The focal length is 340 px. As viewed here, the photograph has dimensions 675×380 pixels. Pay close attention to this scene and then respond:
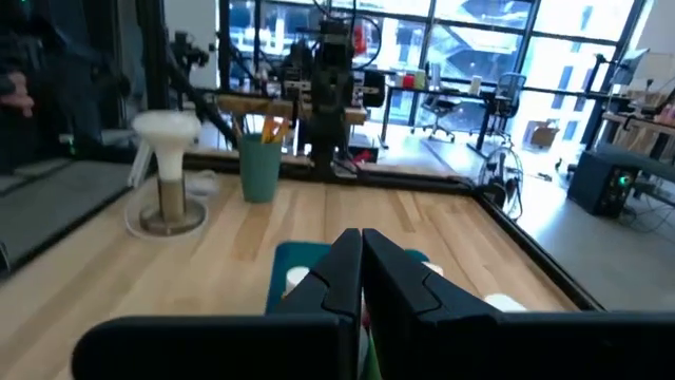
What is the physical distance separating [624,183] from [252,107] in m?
3.269

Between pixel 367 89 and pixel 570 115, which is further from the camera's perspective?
pixel 570 115

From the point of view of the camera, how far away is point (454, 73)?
4362 mm

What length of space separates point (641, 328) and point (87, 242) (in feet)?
1.959

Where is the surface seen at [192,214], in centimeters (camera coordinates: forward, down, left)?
(56.6, 4.5, 23.7)

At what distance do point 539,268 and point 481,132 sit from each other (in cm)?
450.0

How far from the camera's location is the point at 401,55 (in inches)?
166.88

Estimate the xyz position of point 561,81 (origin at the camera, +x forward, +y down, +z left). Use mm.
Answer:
(4313, -1342, -2868)

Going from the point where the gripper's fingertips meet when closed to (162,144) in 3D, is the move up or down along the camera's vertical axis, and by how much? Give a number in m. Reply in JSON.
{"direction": "up", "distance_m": 0.080}

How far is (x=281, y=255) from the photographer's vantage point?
1.348 ft

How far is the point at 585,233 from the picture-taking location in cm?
274.9

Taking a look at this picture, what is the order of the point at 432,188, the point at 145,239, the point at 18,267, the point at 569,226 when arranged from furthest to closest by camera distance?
1. the point at 569,226
2. the point at 432,188
3. the point at 145,239
4. the point at 18,267

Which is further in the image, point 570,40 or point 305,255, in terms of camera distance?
point 570,40

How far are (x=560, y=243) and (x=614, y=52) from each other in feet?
10.027

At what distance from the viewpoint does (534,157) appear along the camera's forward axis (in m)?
4.622

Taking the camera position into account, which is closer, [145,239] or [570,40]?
[145,239]

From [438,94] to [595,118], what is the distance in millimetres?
1778

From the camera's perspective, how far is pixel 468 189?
2.684 ft

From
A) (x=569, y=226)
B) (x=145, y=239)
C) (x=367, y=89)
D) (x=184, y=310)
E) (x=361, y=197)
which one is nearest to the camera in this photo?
(x=184, y=310)

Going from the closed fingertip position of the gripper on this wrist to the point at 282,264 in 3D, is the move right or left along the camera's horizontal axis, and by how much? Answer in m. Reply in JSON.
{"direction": "left", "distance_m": 0.075}

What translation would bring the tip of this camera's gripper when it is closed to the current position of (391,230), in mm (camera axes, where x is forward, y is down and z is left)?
(509, 59, -90)

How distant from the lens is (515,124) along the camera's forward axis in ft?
15.118

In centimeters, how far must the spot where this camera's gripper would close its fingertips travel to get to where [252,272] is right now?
38.8

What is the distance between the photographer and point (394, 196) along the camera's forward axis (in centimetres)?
77.2

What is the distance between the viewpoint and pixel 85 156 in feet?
2.525

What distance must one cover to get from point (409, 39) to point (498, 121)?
1681 millimetres

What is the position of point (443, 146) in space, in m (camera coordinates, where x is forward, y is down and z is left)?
(4.646, -0.560, -1.458)
